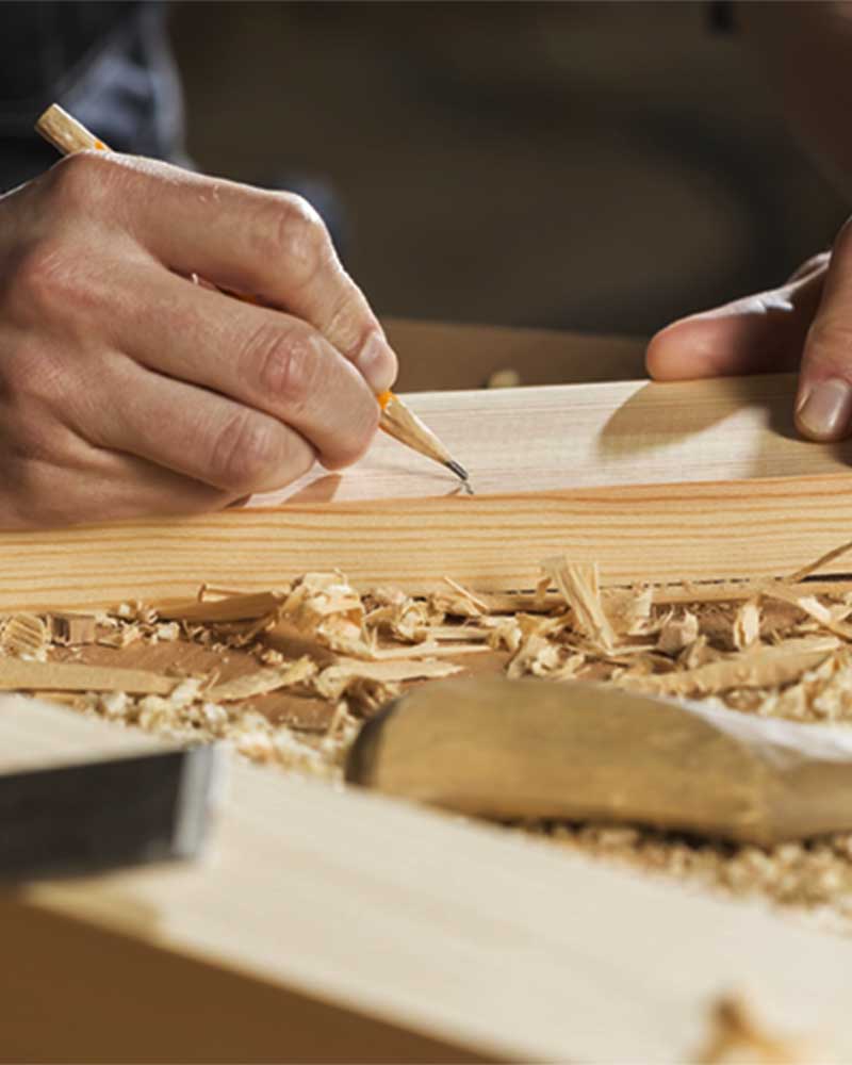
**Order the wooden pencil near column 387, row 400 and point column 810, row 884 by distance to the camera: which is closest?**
point column 810, row 884

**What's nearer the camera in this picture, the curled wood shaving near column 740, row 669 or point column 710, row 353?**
curled wood shaving near column 740, row 669

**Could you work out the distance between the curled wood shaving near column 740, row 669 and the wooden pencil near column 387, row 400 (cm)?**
11.0

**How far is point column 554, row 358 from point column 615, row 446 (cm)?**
14.9

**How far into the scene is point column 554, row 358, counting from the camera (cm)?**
65.8

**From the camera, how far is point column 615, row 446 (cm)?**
51.3

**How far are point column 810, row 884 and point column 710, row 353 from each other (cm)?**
19.4

